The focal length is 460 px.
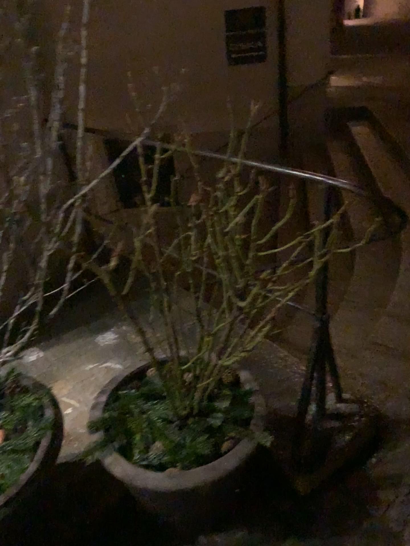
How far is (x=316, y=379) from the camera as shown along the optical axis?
5.31 ft

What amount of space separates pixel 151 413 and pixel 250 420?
10.7 inches

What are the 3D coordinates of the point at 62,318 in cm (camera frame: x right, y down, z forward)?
(-72, 26, 229)

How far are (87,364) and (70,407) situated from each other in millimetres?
492

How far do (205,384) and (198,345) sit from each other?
133 mm

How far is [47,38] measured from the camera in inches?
39.4

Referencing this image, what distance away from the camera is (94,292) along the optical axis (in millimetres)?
2484

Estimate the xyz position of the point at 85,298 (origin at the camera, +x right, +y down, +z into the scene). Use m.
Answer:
(-0.64, 0.17, 2.44)

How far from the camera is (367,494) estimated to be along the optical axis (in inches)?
57.0

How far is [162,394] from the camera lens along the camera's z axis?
4.32 ft

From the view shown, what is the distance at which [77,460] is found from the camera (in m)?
1.23

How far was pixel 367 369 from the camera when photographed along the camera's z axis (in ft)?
7.25

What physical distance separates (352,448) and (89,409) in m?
0.96

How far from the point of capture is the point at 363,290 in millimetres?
3096

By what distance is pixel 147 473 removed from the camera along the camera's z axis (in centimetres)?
113

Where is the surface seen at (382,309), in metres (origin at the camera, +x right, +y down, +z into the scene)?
(1.03, 0.25, 2.64)
